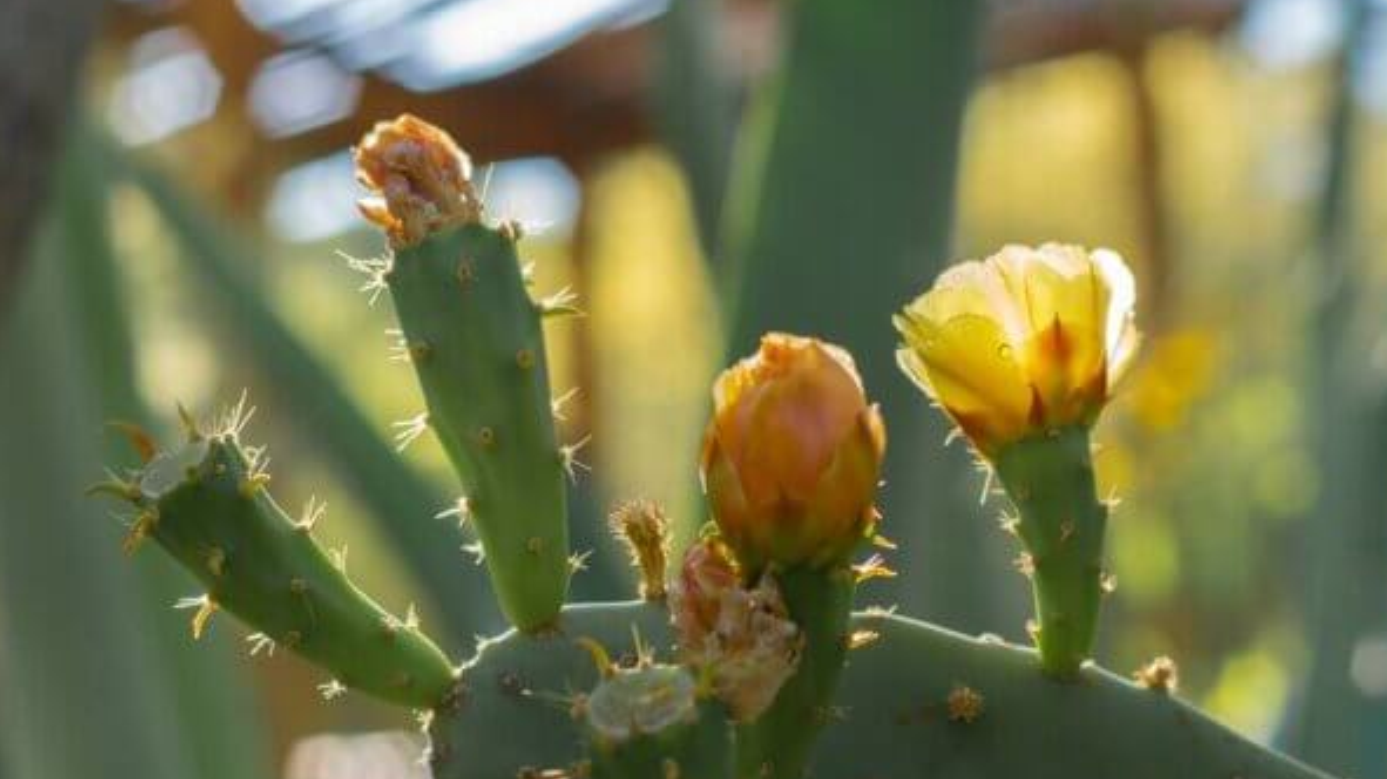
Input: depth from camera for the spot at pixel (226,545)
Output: 56.8cm.
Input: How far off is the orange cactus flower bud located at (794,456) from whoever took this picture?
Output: 53.3cm.
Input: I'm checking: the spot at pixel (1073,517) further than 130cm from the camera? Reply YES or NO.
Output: NO.
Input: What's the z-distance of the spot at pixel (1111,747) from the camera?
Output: 62.0cm.
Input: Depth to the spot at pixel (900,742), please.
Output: 61.1cm.
